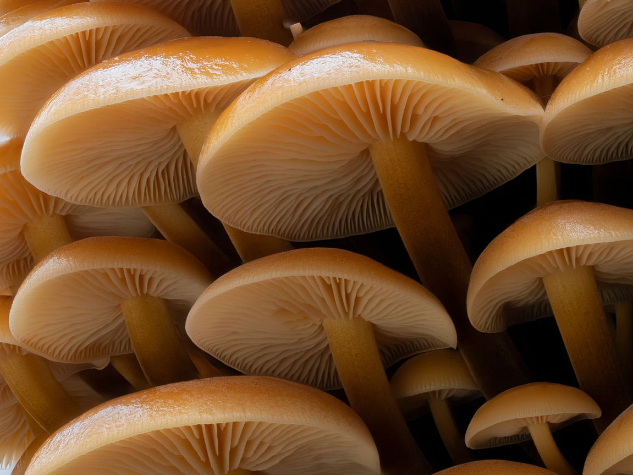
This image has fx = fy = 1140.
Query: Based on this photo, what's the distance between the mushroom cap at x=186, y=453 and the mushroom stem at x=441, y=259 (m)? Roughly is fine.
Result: 0.05 meters
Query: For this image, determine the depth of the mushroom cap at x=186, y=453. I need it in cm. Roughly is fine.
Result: 15 centimeters
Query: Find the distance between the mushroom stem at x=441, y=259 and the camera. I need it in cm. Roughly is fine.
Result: 17 centimeters
